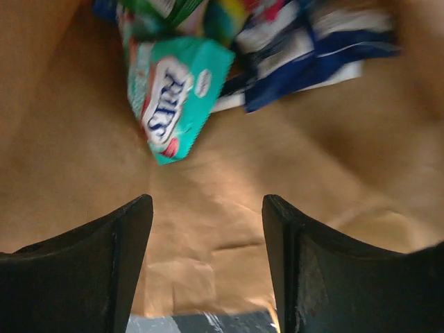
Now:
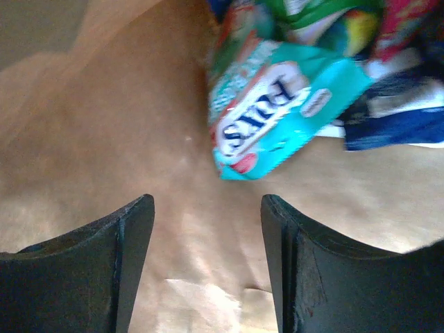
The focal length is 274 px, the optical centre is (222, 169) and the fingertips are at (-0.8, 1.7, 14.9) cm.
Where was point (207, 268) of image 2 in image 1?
[179, 245]
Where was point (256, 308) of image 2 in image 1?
[225, 263]
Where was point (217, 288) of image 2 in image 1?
[189, 259]
